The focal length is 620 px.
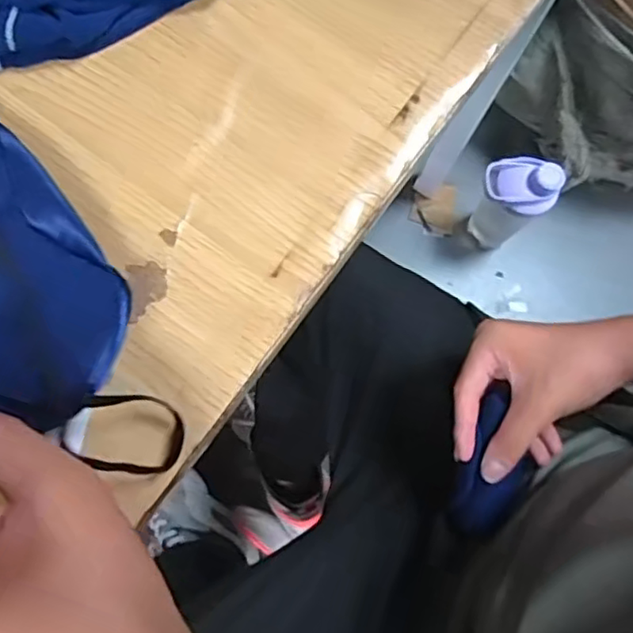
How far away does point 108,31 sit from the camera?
295 mm

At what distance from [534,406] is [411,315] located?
172 millimetres

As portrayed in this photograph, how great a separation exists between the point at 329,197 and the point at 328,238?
0.79 inches

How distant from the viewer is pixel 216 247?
283mm

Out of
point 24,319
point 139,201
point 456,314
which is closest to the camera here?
point 24,319

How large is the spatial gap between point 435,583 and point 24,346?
0.306 meters

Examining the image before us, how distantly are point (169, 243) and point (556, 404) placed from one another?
10.55 inches

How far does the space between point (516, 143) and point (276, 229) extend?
2.996ft

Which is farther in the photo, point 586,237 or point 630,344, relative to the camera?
point 586,237

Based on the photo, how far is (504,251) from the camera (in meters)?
1.068

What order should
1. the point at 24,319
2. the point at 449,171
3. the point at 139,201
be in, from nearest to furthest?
the point at 24,319 < the point at 139,201 < the point at 449,171

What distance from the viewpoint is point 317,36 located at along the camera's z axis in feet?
1.007

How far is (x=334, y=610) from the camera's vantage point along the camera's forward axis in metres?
0.408

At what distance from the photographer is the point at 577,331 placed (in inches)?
16.39

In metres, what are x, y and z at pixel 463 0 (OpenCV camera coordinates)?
(0.078, -0.166, 0.312)

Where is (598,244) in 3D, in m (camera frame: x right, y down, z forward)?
(0.493, -0.128, 1.091)

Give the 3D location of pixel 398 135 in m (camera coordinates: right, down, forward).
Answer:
(0.040, -0.089, 0.297)

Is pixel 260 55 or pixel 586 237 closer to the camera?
pixel 260 55

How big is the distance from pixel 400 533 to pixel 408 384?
0.132 metres

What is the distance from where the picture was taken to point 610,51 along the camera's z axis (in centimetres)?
81.8

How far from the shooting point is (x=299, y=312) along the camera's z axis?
280mm

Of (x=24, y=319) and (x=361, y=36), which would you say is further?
(x=361, y=36)

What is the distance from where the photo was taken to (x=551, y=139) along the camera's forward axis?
1066mm
